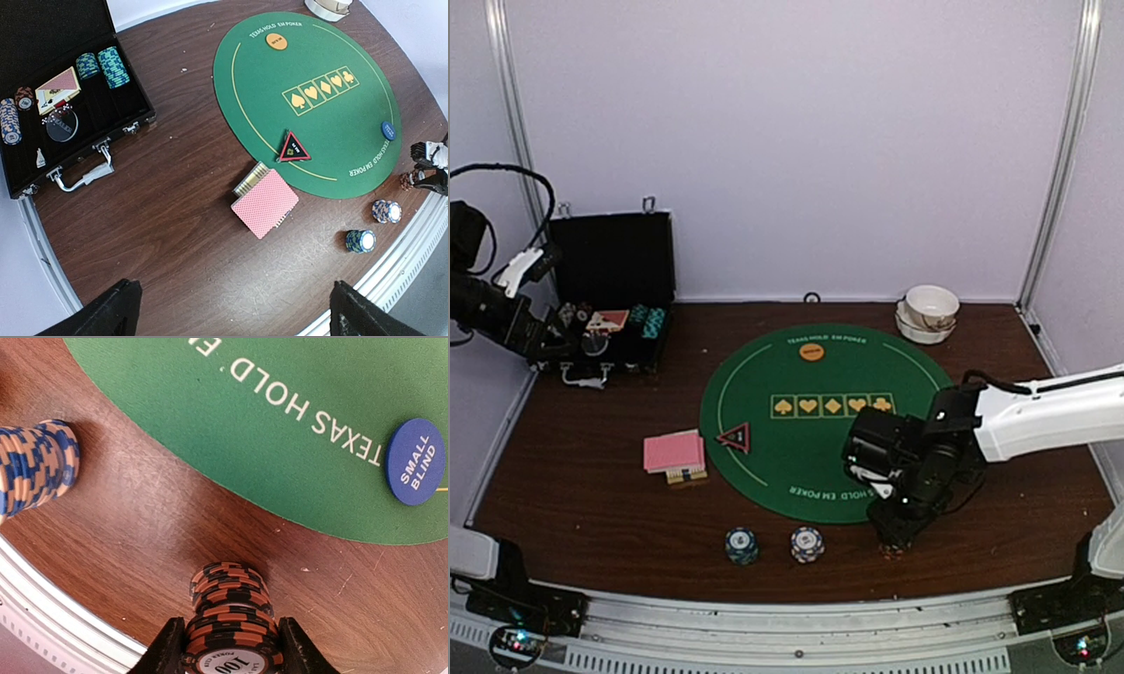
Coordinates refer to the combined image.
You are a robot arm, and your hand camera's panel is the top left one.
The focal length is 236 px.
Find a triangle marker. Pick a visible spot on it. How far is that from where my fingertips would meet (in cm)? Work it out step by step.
Where the fingertips would meet: pixel (233, 297), depth ≈ 9.3 cm
Triangle marker: pixel (294, 146), depth ≈ 40.3 cm
Ahead = object depth − fingertip depth = 40.3 − 9.3 = 31.0 cm
Right of the fingertips ≈ 11.2 cm
Down from the fingertips ≈ -10.3 cm
Total distance = √(ahead² + right² + down²) = √(31.0² + 11.2² + (-10.3)²) = 34.5 cm
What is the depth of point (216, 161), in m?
0.385
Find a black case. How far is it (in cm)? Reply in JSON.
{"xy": [105, 115], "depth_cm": 35.3}
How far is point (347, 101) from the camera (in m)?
0.467
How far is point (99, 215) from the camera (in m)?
0.333
